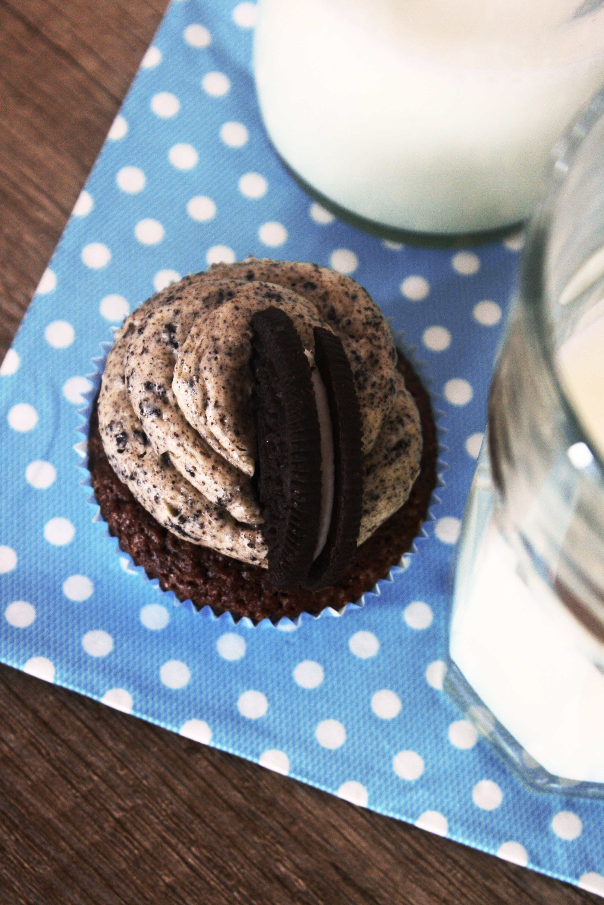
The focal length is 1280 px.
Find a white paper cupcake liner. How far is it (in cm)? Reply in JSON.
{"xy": [225, 614], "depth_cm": 25.5}
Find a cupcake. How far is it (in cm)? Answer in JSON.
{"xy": [262, 440], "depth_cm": 21.2}
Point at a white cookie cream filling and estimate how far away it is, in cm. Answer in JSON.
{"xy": [324, 453], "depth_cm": 20.6}
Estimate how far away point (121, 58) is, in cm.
29.5
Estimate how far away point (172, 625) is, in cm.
25.7
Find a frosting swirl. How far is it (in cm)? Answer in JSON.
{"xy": [213, 403], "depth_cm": 21.5}
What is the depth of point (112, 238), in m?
0.279
